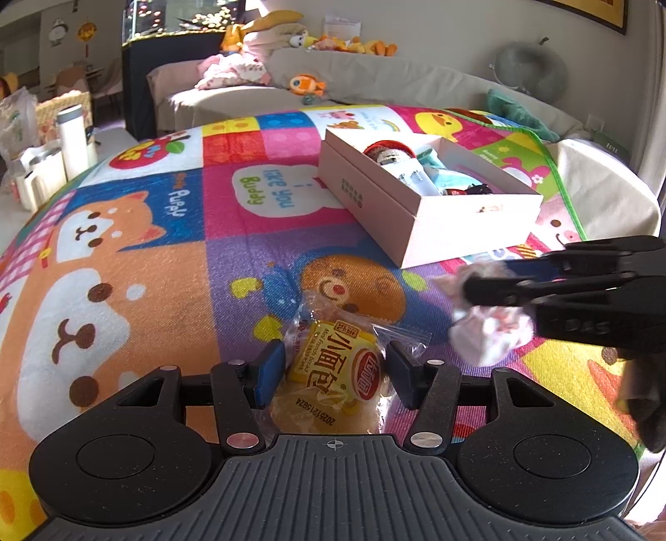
What depth does the camera see point (437, 21) at?
=> 108.4 cm
What distance is point (165, 155) from the camera at?
=> 39.9 cm
please estimate depth for point (303, 182)
=> 37.4 cm
